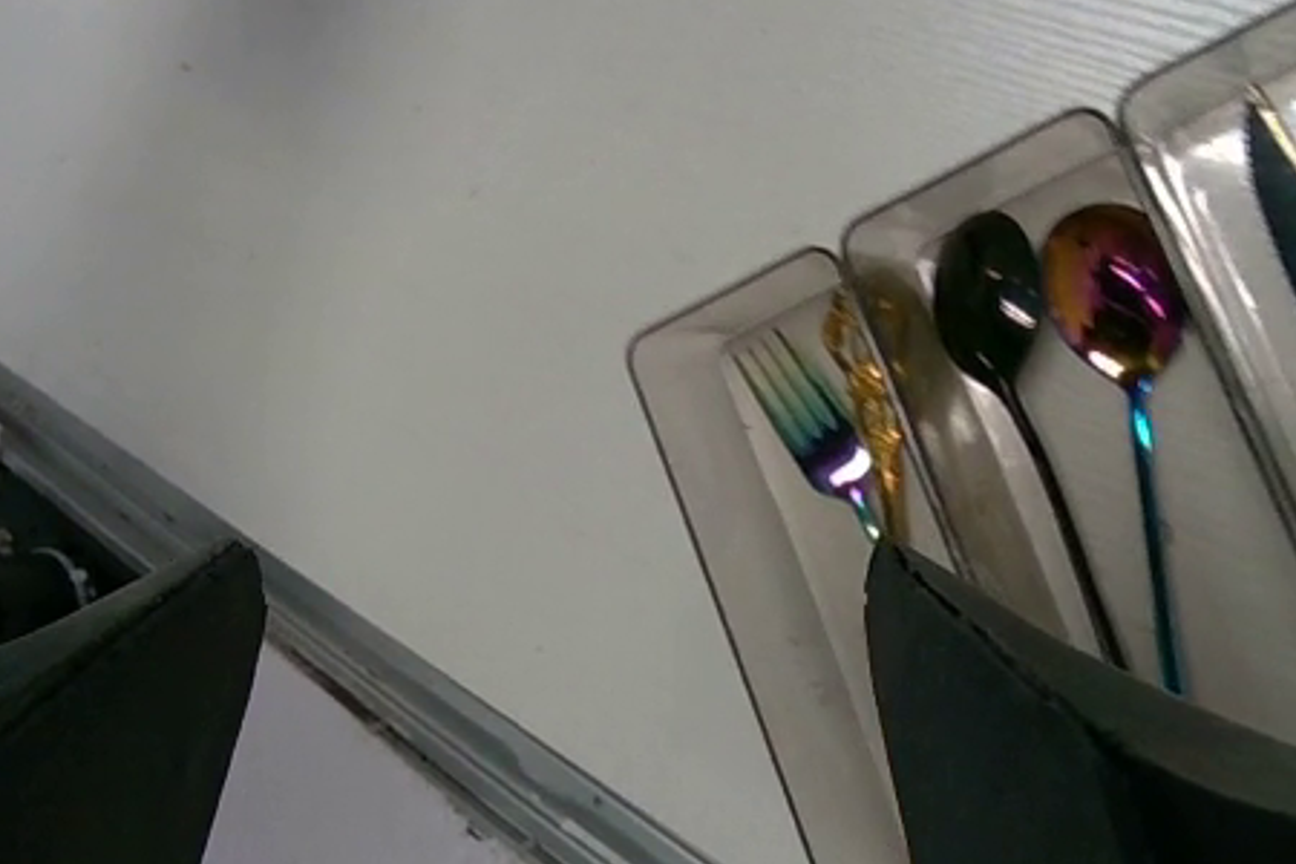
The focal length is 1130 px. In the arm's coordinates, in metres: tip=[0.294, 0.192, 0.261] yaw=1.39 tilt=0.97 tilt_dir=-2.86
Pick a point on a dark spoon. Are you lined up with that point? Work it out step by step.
Dark spoon: pixel (992, 306)
Where the gripper would land if lowered straight down: (1021, 452)
Offset right in the picture ≈ -0.007 m
Offset up in the picture ≈ 0.045 m
Picture right, in the arm's axes = (cos(yaw), sin(yaw)) = (cos(1.39), sin(1.39)) = (0.180, 0.984)
Picture up, in the arm's axes = (-sin(yaw), cos(yaw)) = (-0.984, 0.180)
Move = offset right × picture right + offset up × picture up = -0.007 × (0.180, 0.984) + 0.045 × (-0.984, 0.180) = (-0.046, 0.001) m
New position = tip + move = (0.294, 0.192) + (-0.046, 0.001) = (0.248, 0.193) m
Distance to move = √((-0.046)² + 0.001²) = 0.046 m
Lined up (within 0.02 m)? 0.046 ≥ 0.02, so no
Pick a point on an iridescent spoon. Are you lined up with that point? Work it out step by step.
Iridescent spoon: pixel (1113, 298)
Where the gripper would land if lowered straight down: (1021, 452)
Offset right in the picture ≈ 0.030 m
Offset up in the picture ≈ 0.047 m
Picture right, in the arm's axes = (cos(yaw), sin(yaw)) = (cos(1.39), sin(1.39)) = (0.180, 0.984)
Picture up, in the arm's axes = (-sin(yaw), cos(yaw)) = (-0.984, 0.180)
Move = offset right × picture right + offset up × picture up = 0.030 × (0.180, 0.984) + 0.047 × (-0.984, 0.180) = (-0.041, 0.038) m
New position = tip + move = (0.294, 0.192) + (-0.041, 0.038) = (0.253, 0.230) m
Distance to move = √((-0.041)² + 0.038²) = 0.056 m
Lined up (within 0.02 m)? 0.056 ≥ 0.02, so no
